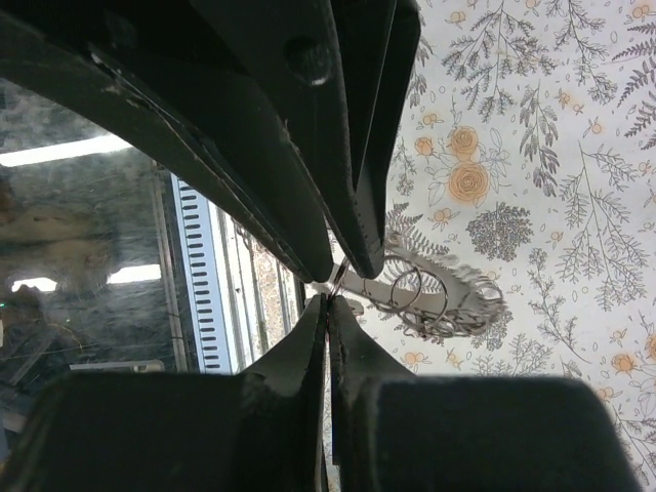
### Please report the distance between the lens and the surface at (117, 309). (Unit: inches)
19.1 inches

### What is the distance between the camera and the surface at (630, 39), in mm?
365 millimeters

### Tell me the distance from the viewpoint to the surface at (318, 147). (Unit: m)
0.085 meters

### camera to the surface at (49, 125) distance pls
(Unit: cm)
47.3 centimeters

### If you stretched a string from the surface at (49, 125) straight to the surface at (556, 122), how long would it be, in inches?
22.1 inches

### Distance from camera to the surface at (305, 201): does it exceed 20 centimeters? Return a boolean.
False

